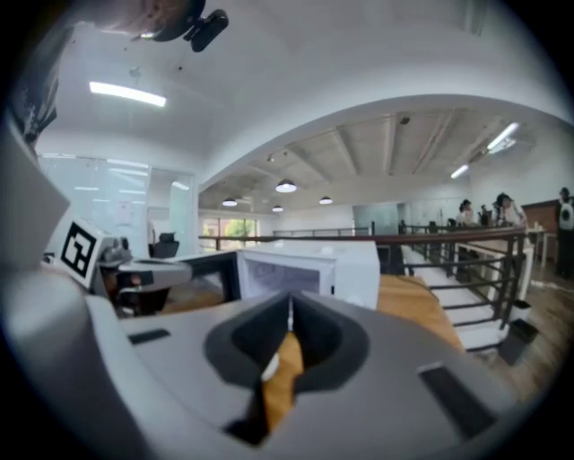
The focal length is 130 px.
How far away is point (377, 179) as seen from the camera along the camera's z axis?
4.305m

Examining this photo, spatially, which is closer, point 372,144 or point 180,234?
point 180,234

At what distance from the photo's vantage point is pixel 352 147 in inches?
134.43

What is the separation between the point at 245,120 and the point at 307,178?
3.698 meters

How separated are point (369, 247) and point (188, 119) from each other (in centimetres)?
385.7

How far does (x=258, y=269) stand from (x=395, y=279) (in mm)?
741

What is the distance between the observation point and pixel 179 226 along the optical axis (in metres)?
2.558

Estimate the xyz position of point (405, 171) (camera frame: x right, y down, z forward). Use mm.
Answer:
(4008, -1932, 3641)

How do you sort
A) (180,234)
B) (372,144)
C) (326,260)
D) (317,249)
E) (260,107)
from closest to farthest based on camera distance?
(326,260)
(317,249)
(260,107)
(180,234)
(372,144)

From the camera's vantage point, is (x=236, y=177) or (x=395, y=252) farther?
(x=236, y=177)

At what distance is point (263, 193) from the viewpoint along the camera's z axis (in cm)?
579.2

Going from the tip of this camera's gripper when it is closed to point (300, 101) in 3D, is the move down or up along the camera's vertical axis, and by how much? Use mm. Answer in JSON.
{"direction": "up", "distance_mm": 1500}

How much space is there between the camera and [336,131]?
2794 millimetres

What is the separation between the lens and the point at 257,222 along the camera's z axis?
18.363 ft

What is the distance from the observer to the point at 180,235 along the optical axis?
8.359 feet

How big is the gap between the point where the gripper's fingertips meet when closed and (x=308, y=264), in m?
0.208

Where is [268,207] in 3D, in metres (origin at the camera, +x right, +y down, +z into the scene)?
(-0.926, -0.865, 5.787)

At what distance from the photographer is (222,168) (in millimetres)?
2084

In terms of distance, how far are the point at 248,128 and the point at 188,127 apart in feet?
6.256

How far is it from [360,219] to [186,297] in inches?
208.14

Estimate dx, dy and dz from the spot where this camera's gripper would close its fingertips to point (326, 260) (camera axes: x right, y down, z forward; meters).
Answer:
(0.086, 0.018, 0.174)

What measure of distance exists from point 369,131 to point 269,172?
329.2cm

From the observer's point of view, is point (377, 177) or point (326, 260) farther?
point (377, 177)

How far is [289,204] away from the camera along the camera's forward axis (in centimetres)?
582.8

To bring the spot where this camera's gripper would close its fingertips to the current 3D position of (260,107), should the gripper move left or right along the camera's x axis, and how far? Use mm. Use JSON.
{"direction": "left", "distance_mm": 437}

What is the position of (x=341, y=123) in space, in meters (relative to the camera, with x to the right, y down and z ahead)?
(0.517, -1.043, 1.123)

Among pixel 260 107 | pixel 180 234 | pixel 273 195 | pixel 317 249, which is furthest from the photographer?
pixel 273 195
